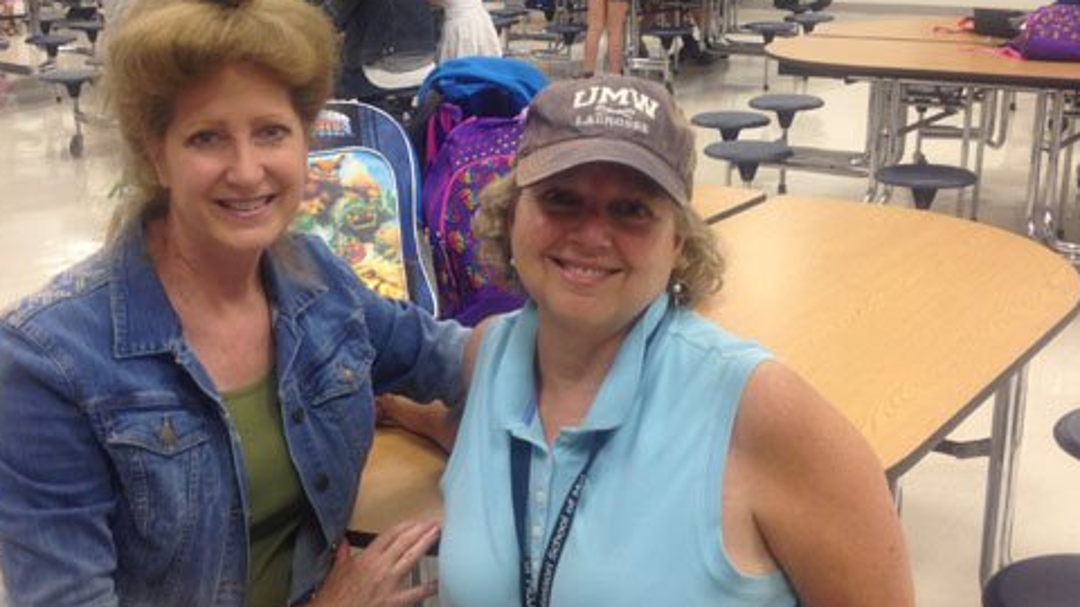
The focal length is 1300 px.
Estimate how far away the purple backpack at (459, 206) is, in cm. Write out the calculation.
Opposite edges: (471, 115), (469, 325)
Real size ≈ 37.5 cm
Size in the image = √((471 − 469)² + (325 − 115)²) = 210 px
Distance = focal length × real size / size in the image = 1300 × 37.5 / 210 = 232.1 cm
